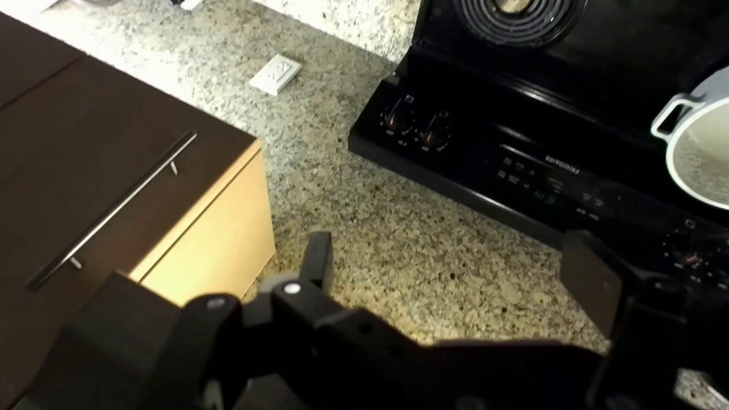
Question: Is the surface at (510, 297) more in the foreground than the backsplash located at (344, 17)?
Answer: yes

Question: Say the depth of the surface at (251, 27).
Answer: ~101.7 centimeters

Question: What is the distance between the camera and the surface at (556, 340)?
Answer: ~69.7 centimeters

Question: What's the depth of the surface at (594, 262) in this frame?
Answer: ~13.8 centimeters

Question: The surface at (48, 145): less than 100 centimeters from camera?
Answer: yes

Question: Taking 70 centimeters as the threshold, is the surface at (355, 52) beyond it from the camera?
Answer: yes

